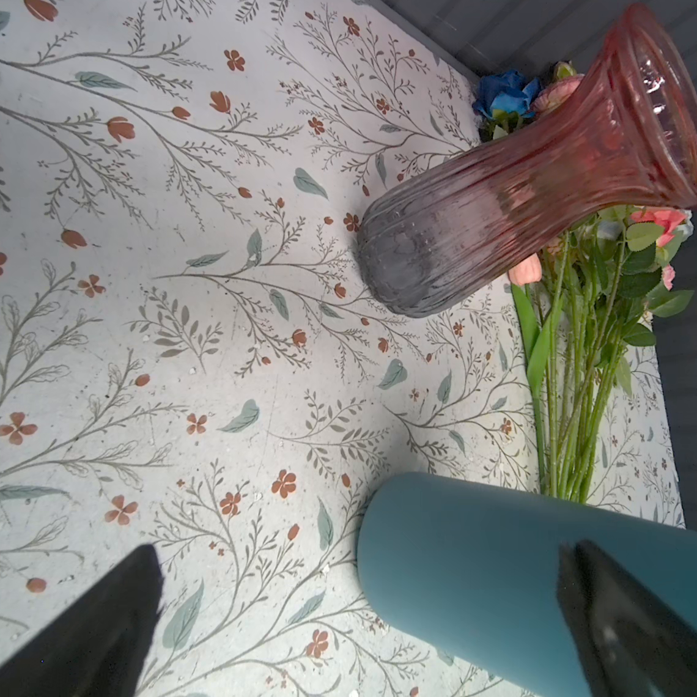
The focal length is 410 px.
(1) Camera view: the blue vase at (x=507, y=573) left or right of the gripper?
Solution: right
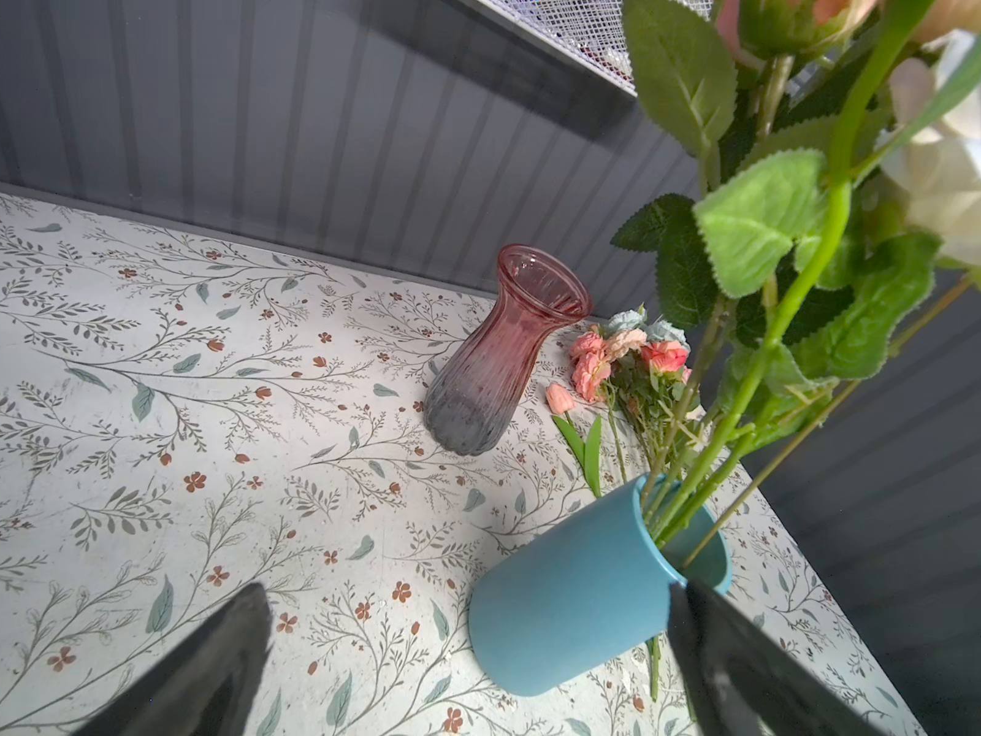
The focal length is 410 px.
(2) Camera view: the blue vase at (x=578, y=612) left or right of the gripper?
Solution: right
